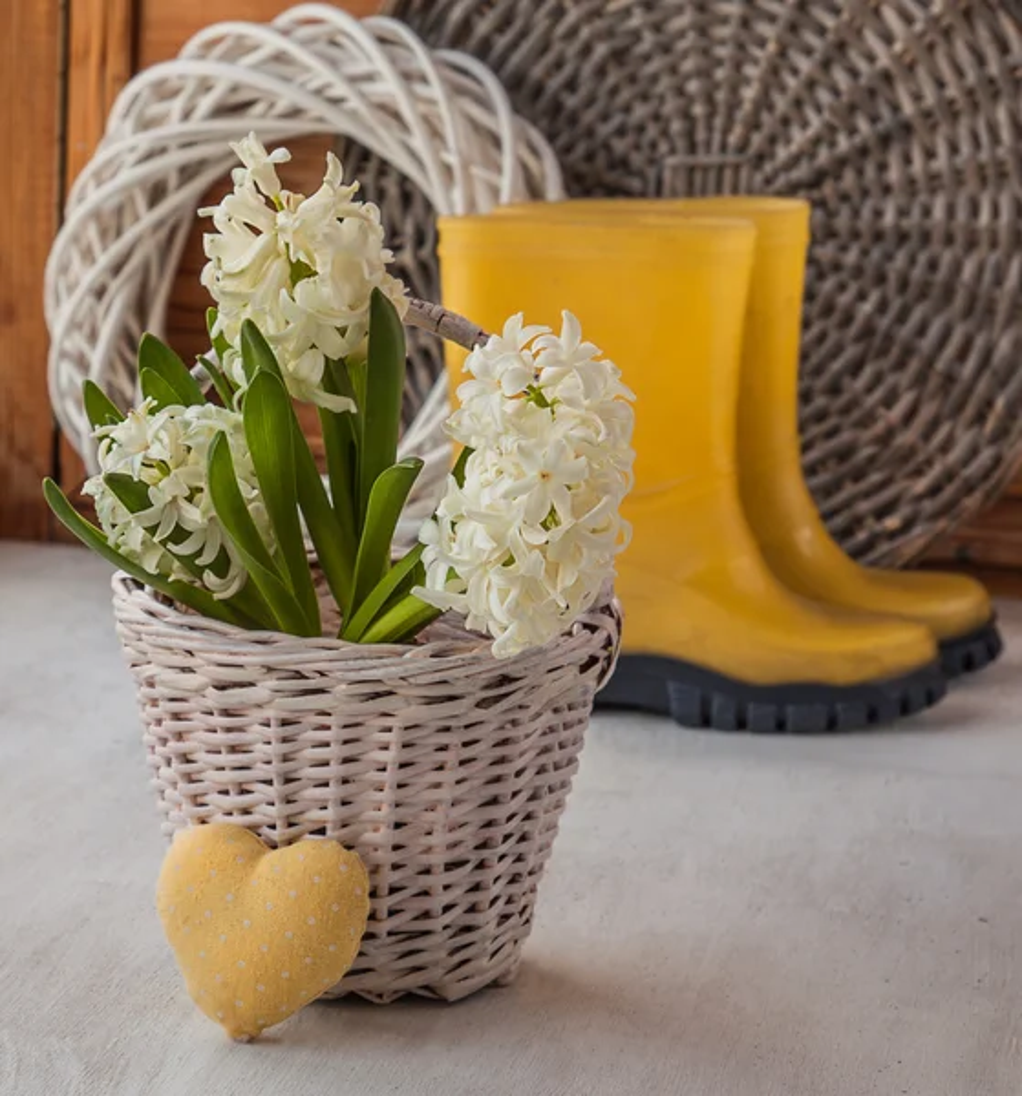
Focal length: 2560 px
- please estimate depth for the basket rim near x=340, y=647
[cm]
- 89.7 cm or so.
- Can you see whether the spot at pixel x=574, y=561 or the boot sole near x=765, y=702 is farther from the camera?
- The boot sole near x=765, y=702.
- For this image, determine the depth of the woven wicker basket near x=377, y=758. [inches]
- Somewhere near 35.7 in.
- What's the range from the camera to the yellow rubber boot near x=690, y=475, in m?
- Somewhere near 1.339 m.
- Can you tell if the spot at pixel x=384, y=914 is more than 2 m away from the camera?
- no
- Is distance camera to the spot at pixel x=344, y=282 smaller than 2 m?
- yes
